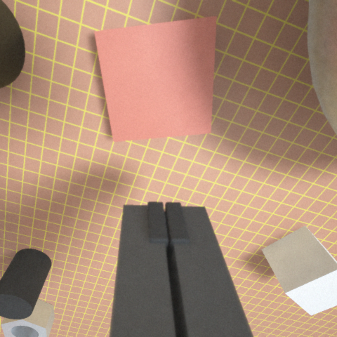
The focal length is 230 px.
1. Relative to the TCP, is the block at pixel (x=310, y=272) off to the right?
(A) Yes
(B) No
A
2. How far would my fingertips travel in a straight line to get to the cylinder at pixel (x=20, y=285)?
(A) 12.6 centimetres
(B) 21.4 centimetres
A
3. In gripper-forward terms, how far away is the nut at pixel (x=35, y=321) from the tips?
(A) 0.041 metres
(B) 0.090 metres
A
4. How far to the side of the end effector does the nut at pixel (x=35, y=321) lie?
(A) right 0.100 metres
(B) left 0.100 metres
B
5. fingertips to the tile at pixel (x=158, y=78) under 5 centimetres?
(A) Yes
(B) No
B
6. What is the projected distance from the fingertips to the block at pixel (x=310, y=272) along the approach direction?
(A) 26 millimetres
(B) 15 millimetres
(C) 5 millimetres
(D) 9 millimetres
A
